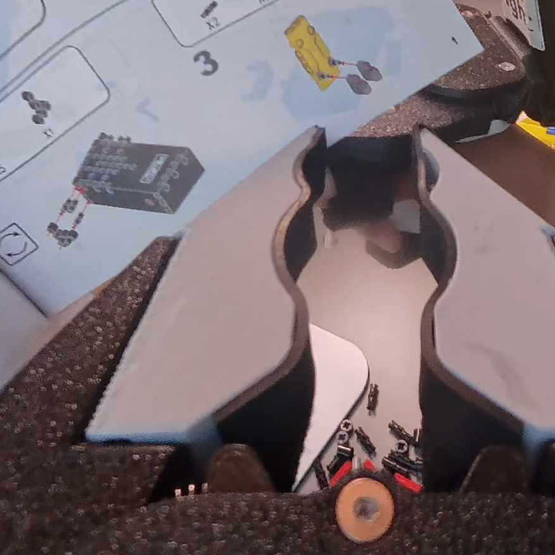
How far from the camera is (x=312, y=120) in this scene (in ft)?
0.50

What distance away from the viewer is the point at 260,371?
7.5 centimetres

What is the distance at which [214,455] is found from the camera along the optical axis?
70 mm

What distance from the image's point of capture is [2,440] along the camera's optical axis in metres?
0.07

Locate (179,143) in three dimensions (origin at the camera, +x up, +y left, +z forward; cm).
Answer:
(4.2, 2.8, 15.7)

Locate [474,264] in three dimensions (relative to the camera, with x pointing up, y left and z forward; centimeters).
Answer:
(0.3, -3.5, 8.5)

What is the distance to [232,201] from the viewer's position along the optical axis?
0.11 metres

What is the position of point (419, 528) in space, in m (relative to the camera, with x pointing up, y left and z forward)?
(-0.025, -0.015, 0.054)

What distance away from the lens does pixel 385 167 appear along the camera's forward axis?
6.36 inches

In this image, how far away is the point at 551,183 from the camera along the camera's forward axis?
192 millimetres

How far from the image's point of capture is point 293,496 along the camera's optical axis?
2.33 inches

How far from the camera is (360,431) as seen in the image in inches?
12.46
